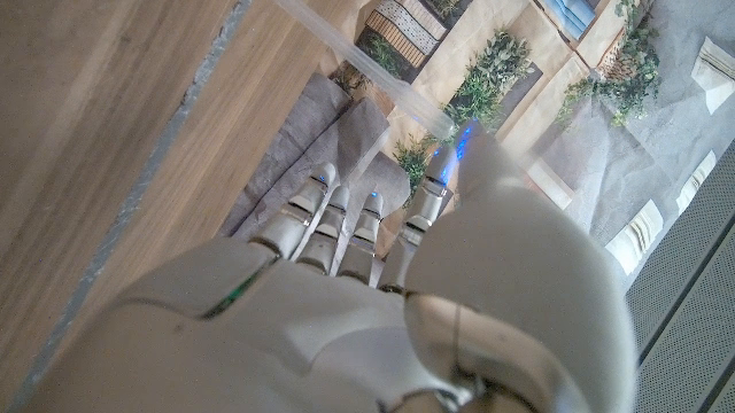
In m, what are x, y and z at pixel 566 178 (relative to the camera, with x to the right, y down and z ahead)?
(0.407, -0.072, 0.534)

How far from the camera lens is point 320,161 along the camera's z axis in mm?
501

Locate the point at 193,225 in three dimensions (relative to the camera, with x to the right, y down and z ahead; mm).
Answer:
(-252, 13, 360)

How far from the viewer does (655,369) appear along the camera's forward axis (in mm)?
976

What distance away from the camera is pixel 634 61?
20.54 inches

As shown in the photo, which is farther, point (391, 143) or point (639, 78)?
point (639, 78)

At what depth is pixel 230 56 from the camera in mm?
228

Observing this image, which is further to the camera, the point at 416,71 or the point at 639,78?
the point at 639,78

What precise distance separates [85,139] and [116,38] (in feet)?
0.192

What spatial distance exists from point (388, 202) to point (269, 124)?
24.5cm

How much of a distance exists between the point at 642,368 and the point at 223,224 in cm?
150.2

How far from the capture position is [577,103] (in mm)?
511

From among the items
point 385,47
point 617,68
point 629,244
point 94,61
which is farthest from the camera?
point 629,244

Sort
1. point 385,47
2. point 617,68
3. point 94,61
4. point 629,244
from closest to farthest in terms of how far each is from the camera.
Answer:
1. point 94,61
2. point 385,47
3. point 617,68
4. point 629,244

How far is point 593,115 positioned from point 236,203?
724mm

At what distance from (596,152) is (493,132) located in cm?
23.0

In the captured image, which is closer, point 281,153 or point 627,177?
point 281,153

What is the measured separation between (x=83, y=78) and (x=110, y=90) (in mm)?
16

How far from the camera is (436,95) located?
0.480 m

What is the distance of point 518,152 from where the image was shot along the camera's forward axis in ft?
1.700

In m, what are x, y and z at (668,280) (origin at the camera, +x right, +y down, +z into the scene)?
(1.241, 0.252, 1.067)

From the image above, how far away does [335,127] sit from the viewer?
1.609 feet

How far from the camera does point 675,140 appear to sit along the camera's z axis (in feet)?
1.777
